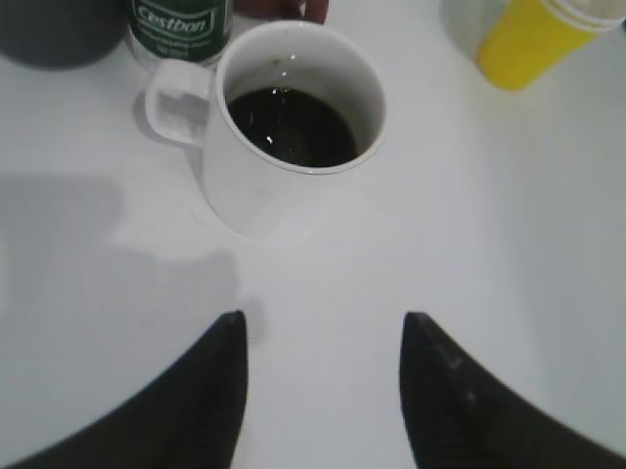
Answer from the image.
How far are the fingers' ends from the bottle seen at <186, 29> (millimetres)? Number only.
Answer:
208
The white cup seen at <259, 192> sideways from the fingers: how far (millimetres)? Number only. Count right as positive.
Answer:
-29
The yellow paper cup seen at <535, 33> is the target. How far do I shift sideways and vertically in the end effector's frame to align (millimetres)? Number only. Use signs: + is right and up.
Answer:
[+139, +74]
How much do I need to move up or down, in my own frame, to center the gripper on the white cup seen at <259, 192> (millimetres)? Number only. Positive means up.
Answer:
+4
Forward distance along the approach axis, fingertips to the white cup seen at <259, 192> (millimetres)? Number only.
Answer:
119
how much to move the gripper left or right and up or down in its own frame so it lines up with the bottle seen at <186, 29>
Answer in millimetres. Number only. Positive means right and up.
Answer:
[-72, +77]
